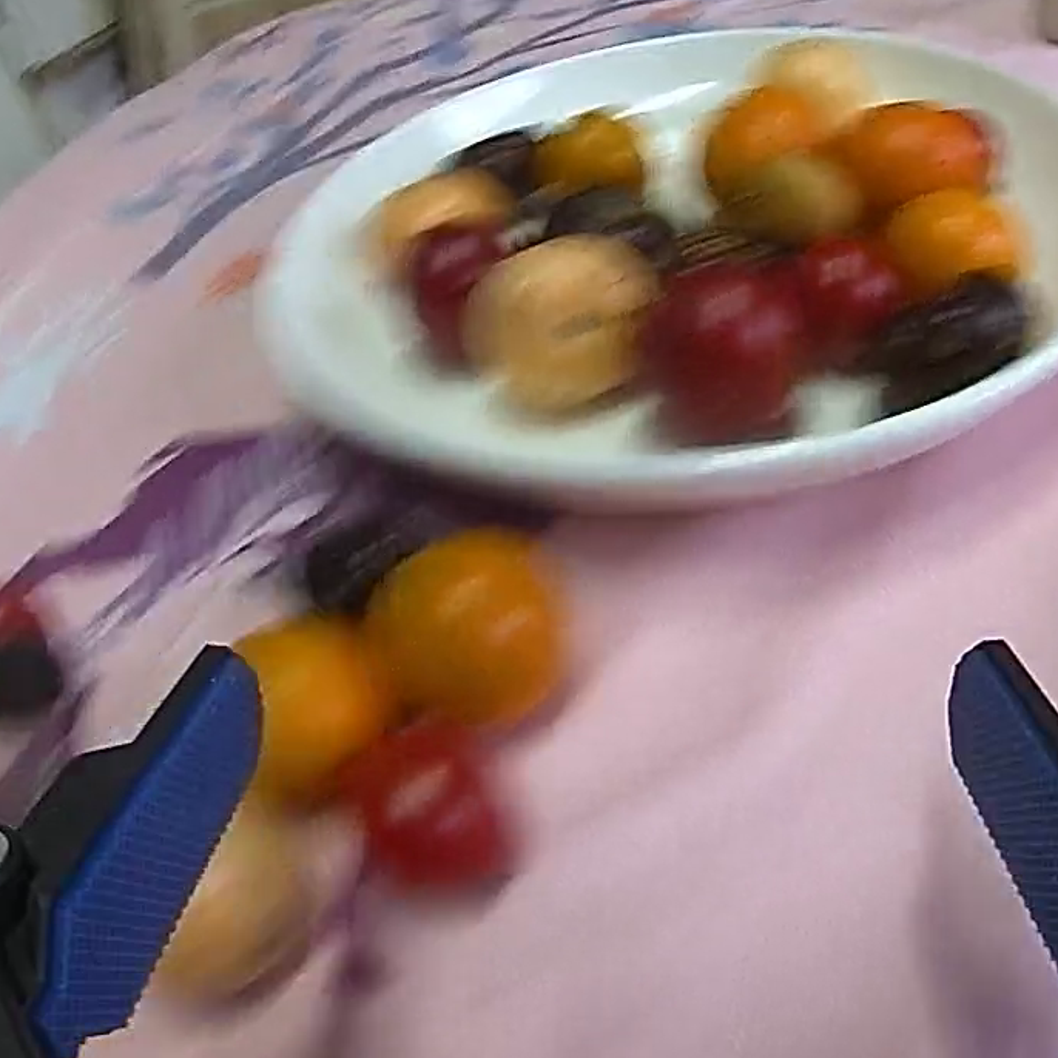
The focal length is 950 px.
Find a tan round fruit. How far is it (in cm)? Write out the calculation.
Position in the image: (555, 315)
Edge pixels: (479, 366), (654, 279)
Apparent span = √((654 − 479)² + (366 − 279)²) = 195 px
Physical span ≈ 4.7 cm
Depth = focal length × physical span / apparent span = 950 × 4.7 / 195 = 22.9 cm
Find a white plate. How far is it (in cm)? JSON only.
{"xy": [375, 357], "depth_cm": 26.6}
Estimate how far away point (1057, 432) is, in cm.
21.0
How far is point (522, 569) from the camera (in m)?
0.175
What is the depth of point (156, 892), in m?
0.078
